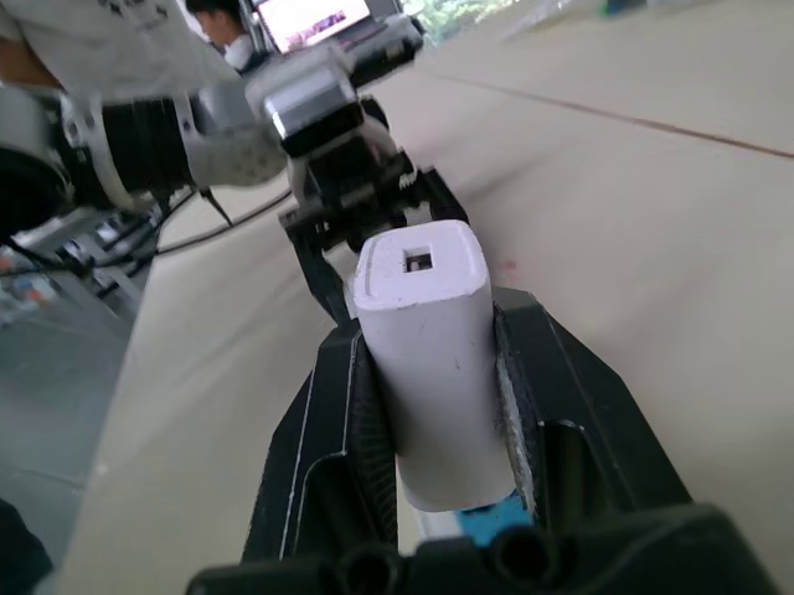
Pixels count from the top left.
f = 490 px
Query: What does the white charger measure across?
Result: About 0.019 meters
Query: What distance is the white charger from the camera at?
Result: About 0.078 meters
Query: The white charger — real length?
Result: About 0.054 meters
